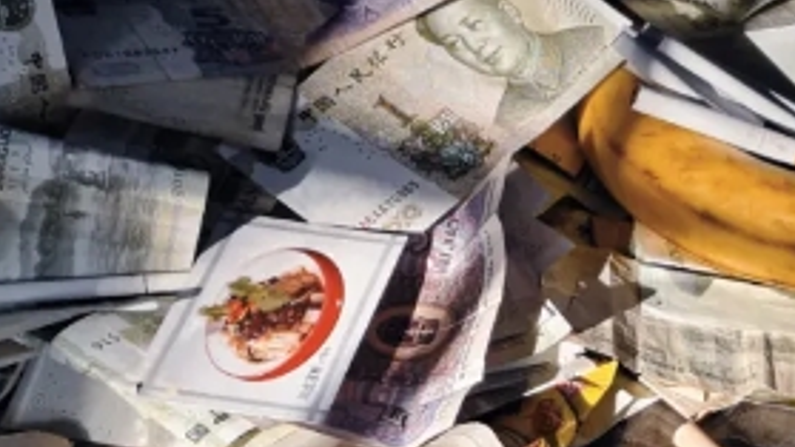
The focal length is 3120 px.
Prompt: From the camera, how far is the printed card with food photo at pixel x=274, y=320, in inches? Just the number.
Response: 35.0

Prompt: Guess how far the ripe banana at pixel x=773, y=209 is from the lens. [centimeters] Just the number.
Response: 90.9

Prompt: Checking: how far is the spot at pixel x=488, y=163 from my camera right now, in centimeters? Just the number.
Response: 93.5

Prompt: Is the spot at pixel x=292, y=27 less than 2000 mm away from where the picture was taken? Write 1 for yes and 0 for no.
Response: 1

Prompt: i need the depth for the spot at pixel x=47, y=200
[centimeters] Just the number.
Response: 90.6

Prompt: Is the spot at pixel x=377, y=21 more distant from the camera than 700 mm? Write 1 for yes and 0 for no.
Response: 1

